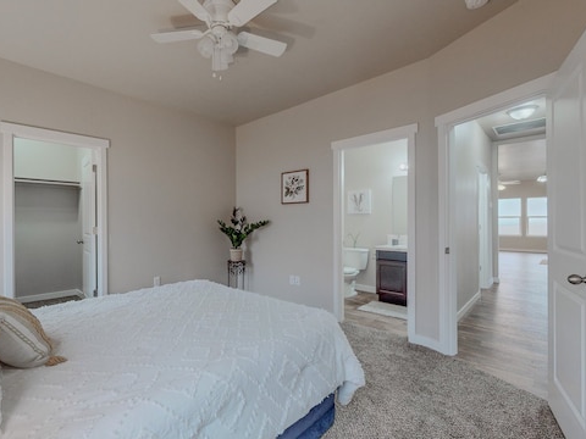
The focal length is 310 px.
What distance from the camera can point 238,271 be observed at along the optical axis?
14.4ft

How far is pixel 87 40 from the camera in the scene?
229cm

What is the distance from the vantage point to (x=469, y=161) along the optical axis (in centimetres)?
426

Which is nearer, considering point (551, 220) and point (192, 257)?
point (551, 220)

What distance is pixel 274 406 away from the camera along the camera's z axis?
1.30m

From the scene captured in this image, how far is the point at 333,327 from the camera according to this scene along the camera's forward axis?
5.96ft

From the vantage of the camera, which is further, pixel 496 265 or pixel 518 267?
pixel 518 267

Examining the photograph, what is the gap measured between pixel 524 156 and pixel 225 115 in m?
6.83

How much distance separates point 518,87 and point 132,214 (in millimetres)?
3637

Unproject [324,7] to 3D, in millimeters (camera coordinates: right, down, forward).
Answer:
(195, -1426, 2129)

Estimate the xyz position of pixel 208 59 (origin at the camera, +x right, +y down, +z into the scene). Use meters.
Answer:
(-0.77, -1.43, 2.70)

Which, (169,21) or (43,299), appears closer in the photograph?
(169,21)

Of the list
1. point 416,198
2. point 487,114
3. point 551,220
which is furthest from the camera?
point 416,198

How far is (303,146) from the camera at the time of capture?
3927 millimetres

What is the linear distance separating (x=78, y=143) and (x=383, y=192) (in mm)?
4397

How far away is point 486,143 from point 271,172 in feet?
12.2

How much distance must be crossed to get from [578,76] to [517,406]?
192cm

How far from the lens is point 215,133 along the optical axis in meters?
4.33

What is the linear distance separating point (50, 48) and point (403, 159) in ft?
16.2

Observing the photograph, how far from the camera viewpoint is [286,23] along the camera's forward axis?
7.43 feet

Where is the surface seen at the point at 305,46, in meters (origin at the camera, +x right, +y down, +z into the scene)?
(0.09, -1.43, 2.59)

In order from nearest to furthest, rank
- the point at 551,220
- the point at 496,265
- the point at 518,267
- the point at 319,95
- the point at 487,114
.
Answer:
the point at 551,220
the point at 487,114
the point at 319,95
the point at 496,265
the point at 518,267

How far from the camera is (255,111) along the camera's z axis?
4050 mm
